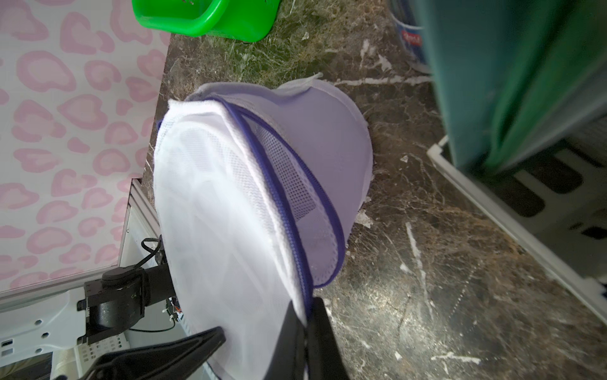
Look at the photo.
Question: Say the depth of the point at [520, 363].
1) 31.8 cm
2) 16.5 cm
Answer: 2) 16.5 cm

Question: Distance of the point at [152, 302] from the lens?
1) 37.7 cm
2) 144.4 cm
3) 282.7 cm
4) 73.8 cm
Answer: 1) 37.7 cm

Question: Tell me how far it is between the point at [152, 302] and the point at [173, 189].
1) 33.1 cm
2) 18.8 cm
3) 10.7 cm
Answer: 1) 33.1 cm

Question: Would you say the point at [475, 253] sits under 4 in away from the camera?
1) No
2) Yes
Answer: 1) No

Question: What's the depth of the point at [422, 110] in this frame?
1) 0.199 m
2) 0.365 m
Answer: 1) 0.199 m

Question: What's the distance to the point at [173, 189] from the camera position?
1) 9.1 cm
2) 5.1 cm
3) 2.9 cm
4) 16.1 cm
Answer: 4) 16.1 cm

